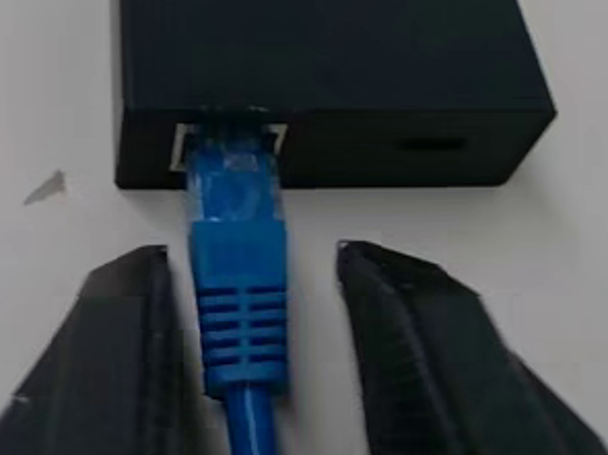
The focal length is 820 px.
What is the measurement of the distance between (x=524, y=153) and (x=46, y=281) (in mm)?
70

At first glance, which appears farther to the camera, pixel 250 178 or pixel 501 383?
pixel 250 178

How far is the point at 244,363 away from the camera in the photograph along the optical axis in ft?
0.310

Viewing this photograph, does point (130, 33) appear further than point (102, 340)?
Yes

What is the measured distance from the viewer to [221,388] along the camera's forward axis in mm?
96

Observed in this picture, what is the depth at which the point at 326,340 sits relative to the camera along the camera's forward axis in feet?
0.370

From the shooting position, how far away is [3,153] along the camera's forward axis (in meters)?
0.114

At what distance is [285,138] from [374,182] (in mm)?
19

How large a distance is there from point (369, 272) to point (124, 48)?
44 millimetres

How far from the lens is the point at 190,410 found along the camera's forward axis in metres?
0.102

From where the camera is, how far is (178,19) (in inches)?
4.25

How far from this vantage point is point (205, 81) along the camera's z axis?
0.104 m

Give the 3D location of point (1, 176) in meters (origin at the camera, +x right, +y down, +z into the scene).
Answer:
(-0.044, -0.007, 0.113)

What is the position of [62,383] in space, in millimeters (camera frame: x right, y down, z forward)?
(-20, 13, 66)

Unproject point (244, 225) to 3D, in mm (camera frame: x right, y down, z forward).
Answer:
(-8, 0, 102)

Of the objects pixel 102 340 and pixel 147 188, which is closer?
pixel 102 340

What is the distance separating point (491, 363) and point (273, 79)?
5.0cm

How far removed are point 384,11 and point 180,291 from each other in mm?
48

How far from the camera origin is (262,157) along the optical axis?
108mm

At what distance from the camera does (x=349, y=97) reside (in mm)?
108
